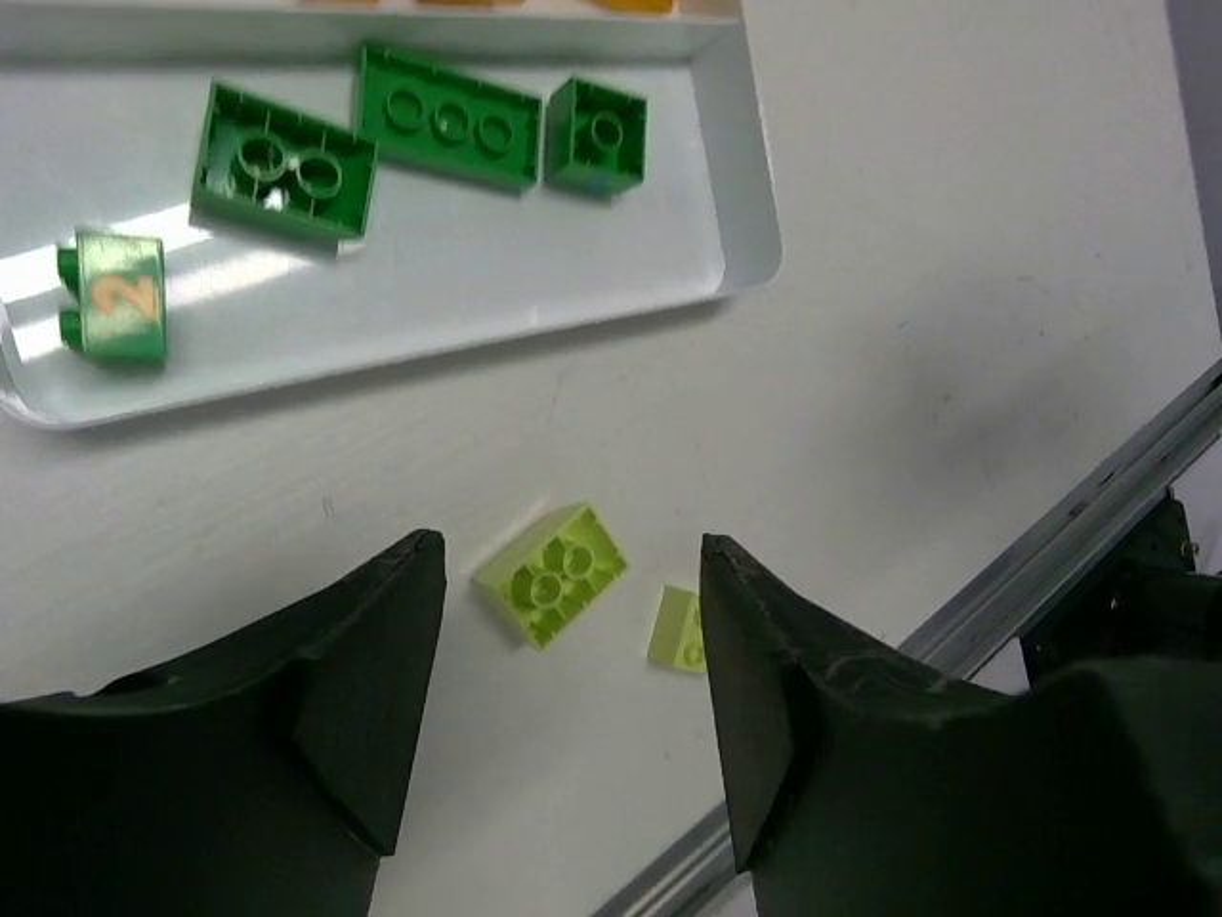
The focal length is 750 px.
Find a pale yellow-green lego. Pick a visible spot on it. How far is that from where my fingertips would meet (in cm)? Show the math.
Where the fingertips would meet: pixel (569, 550), depth ≈ 14.9 cm
Pale yellow-green lego: pixel (676, 648), depth ≈ 30.5 cm
Forward = object depth - fingertip depth = 30.5 - 14.9 = 15.6 cm
Right of the fingertips ≈ 3.8 cm
Down from the fingertips ≈ 5.8 cm
Straight-line distance = sqrt(forward^2 + right^2 + down^2) = sqrt(15.6^2 + 3.8^2 + 5.8^2) = 17.1 cm
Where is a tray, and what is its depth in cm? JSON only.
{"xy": [461, 266], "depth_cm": 26.8}
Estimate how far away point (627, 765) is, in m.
0.32
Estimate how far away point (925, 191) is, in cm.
39.7
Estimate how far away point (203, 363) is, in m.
0.23
